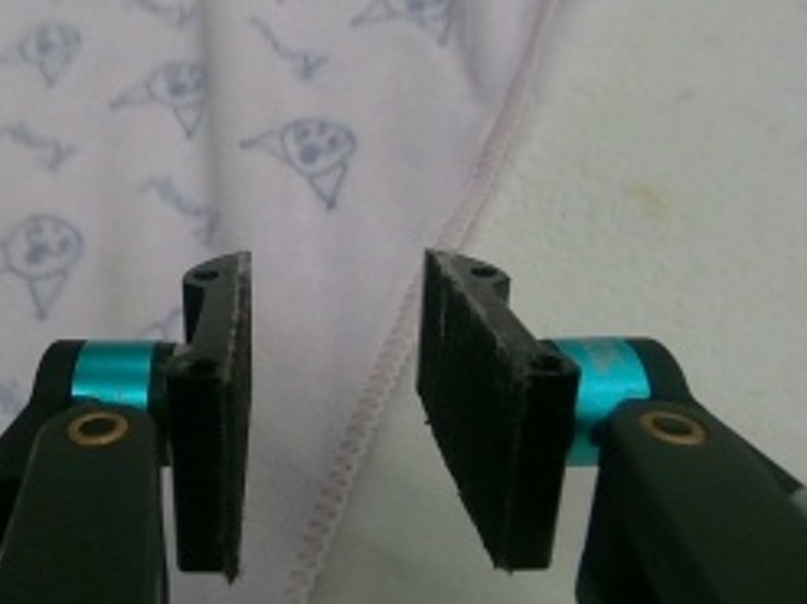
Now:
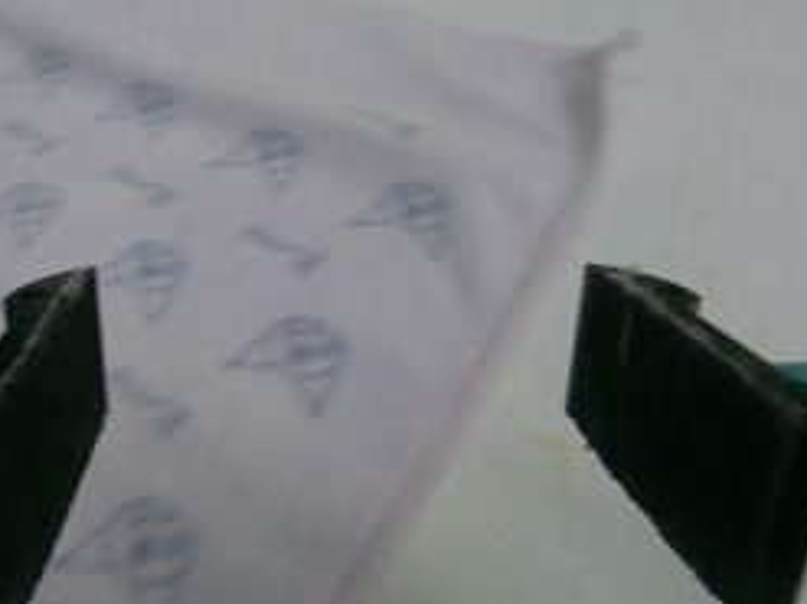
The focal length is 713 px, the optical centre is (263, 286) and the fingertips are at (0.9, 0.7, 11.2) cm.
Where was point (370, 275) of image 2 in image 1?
[382, 68]
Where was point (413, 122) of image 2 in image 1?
out of view
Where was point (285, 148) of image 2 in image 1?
out of view
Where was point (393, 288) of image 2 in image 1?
[405, 77]
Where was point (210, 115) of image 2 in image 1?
out of view
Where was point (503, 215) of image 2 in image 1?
out of view
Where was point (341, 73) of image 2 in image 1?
out of view
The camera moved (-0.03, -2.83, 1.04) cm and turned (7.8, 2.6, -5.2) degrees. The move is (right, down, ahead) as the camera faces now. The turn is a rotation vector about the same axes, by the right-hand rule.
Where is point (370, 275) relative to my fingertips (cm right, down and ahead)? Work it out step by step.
Match in image 1: (382, 68)
Lens distortion: small
With the camera's turn undone = (382, 68) rotated by (-7.8, -2.6, 5.2) degrees = (360, 181)
Parallax in y = 181 - 275 = -94 px
Pixels from centre = 181 - 286 = -105 px
Depth = (focal length × move down - pixels from centre × move ahead) / parallax = (713 × (-2.83) - (-105) × 1.04) / (-94) = (-2017.79 - (-109.2)) / (-94) = -1908.59 / (-94) = 20.3 cm
Right of the camera = (x - centre x) × depth / focal length = (370 - 263) × 20.3 / 713 = 3.0 cm
Down from the camera = (y - centre y) × depth / focal length = (275 - 286) × 20.3 / 713 = -0.3 cm
Offset = (right, down, depth) - fingertips = (3.0, -0.3, 20.3) - (0.9, 0.7, 11.2) = (2.1, -1.0, 9.1) cm
Would closing now pinch that exact spot? no
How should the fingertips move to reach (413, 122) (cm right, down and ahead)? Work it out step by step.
Match in image 1: out of view, so can't triangulate
Depth ≈ 24.4 cm
Right of the camera = (x - centre x) × depth / focal length = (413 - 263) × 24.4 / 713 = 5.1 cm
Down from the camera = (y - centre y) × depth / focal length = (122 - 286) × 24.4 / 713 = -5.6 cm
Offset = (right, down, depth) - fingertips = (5.1, -5.6, 24.4) - (0.9, 0.7, 11.2) = (4.2, -6.3, 13.2) cm
Would closing now pinch that exact spot? no
